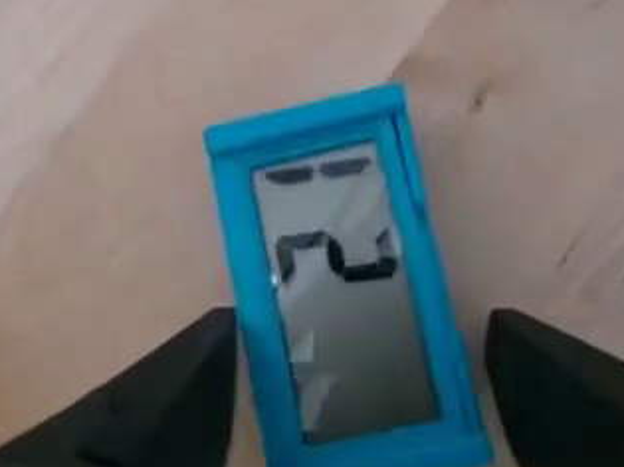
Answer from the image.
Between point (104,228) and point (155,371), which is further from where the shot was taken?
1. point (155,371)
2. point (104,228)
-> 2
camera to point (181,408) distance pls
1. 4 cm
2. 7 cm
3. 3 cm
4. 2 cm
-> 2
Depth of point (282,276) from the viewer?
1. 17 cm
2. 28 cm
3. 10 cm
4. 46 cm
-> 3
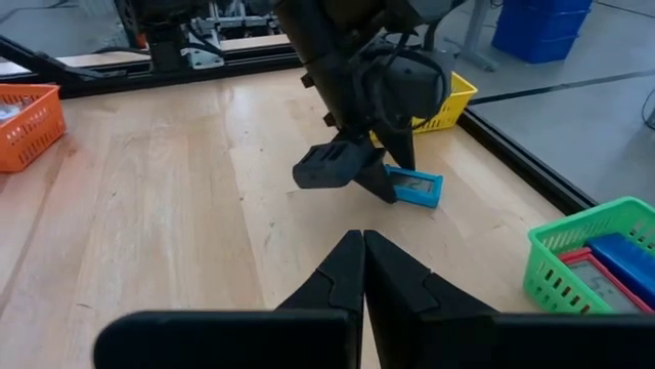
Between point (100,287) and point (225,50), which is further from where the shot was taken?
1. point (225,50)
2. point (100,287)
-> 1
camera to point (101,311) distance pls
1. 16 cm
2. 25 cm
3. 10 cm
-> 2
Depth of point (507,99) from the viewer?
1. 882 cm
2. 224 cm
3. 445 cm
4. 113 cm
-> 2
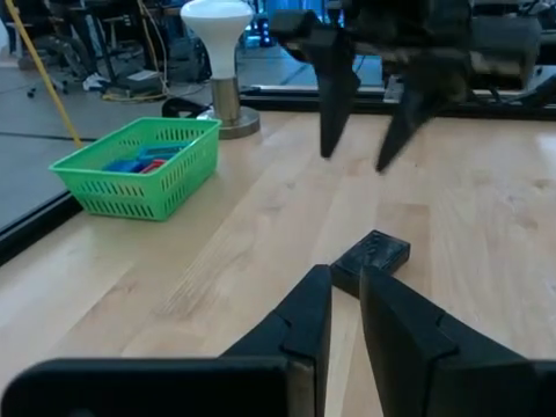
Between point (365,254) and point (253,372), which is further from where the shot was taken?
1. point (253,372)
2. point (365,254)
-> 2
camera to point (234,143) distance pls
1. 53 cm
2. 115 cm
-> 1
Depth of point (415,38) from the viewer?
1. 23 cm
2. 41 cm
-> 1
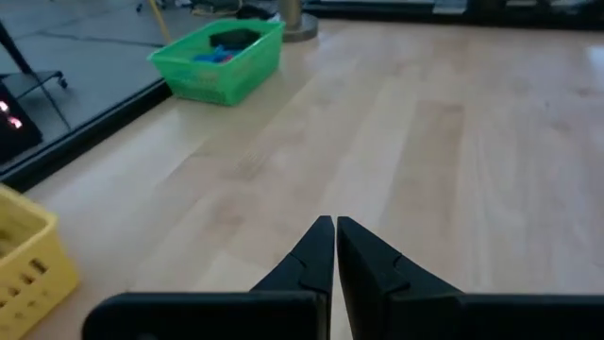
camera to point (544,209) distance pls
1. 11 cm
2. 42 cm
3. 21 cm
-> 3
Depth of point (1,178) from the viewer?
1. 55 cm
2. 12 cm
3. 117 cm
4. 26 cm
-> 4
